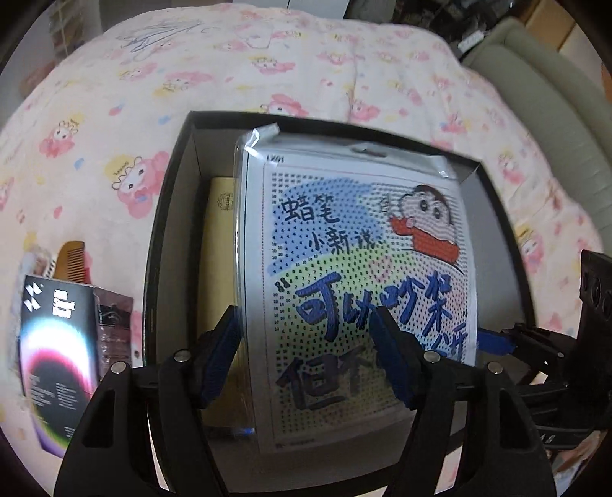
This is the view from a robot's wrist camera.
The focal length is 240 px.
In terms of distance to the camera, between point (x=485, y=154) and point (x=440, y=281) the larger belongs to point (x=485, y=154).
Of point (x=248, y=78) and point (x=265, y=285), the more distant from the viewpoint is point (x=248, y=78).
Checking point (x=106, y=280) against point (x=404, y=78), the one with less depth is point (x=106, y=280).
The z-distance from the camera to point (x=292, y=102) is 29.4 cm.
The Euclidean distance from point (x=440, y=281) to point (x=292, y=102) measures 30.2 cm.
